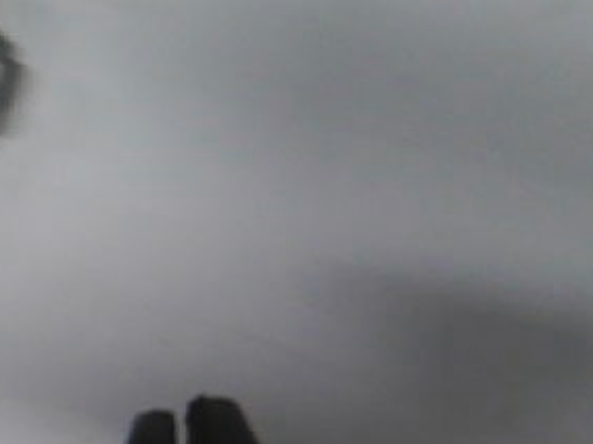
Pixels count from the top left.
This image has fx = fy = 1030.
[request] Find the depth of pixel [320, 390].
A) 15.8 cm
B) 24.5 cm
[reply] B
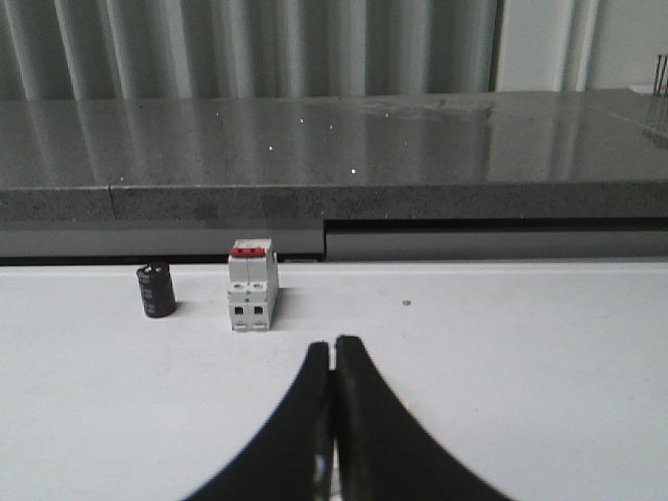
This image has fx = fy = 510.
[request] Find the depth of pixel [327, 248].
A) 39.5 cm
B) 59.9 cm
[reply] B
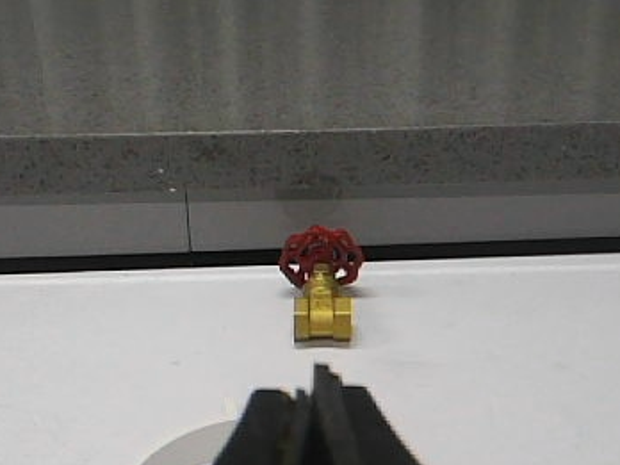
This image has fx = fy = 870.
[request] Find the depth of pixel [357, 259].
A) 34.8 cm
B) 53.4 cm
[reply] B
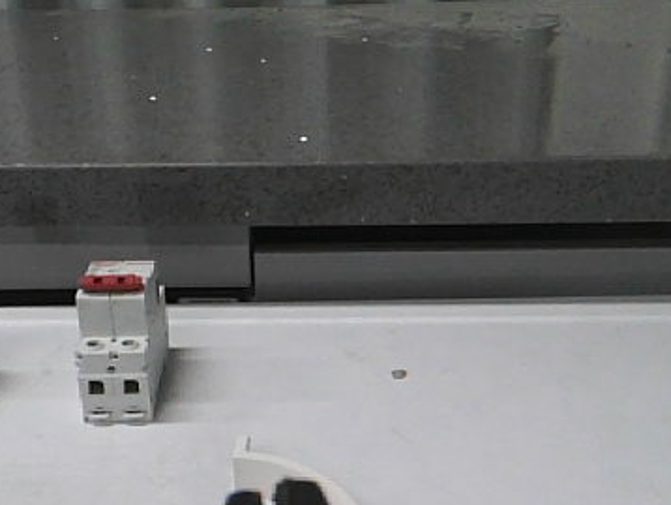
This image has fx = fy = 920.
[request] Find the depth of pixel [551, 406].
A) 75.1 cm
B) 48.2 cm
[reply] B
